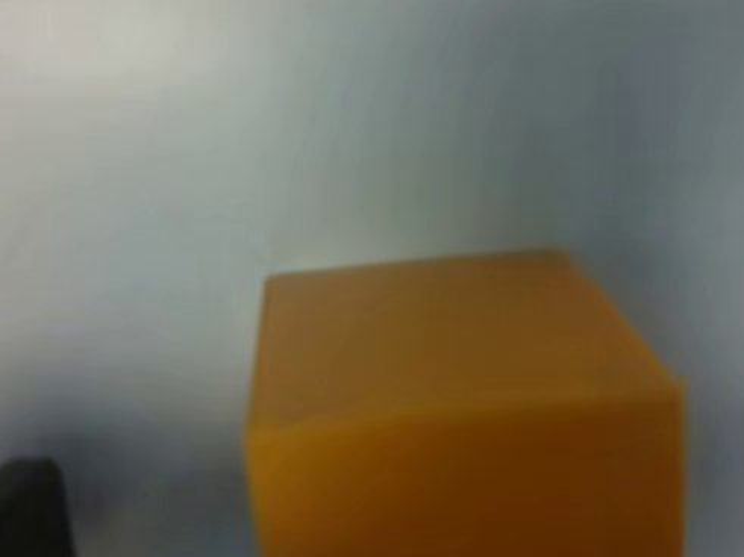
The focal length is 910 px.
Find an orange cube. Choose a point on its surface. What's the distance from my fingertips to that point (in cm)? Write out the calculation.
Where the fingertips would meet: pixel (408, 494), depth ≈ 12.0 cm
Orange cube: pixel (464, 424), depth ≈ 9.4 cm
Forward = object depth - fingertip depth = 9.4 - 12.0 = -2.6 cm
Right of the fingertips ≈ 0.5 cm
Down from the fingertips ≈ -1.4 cm
Straight-line distance = √(forward² + right² + down²) = √((-2.6)² + 0.5² + (-1.4)²) = 3.0 cm
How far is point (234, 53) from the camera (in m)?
0.129
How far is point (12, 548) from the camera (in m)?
0.103
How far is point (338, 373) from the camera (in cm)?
10.3
